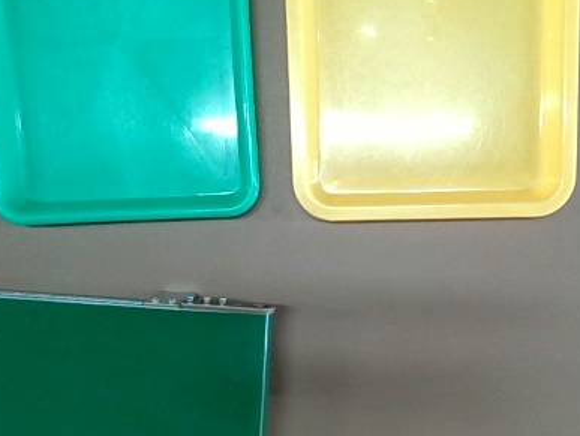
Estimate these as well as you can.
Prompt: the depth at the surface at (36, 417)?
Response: About 0.537 metres from the camera.

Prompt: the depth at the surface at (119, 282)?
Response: About 0.596 metres from the camera.

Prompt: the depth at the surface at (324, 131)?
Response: About 0.566 metres from the camera.

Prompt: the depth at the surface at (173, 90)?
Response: About 0.581 metres from the camera.

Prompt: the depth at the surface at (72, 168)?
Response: About 0.596 metres from the camera.

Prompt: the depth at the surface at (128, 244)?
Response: About 0.593 metres from the camera.

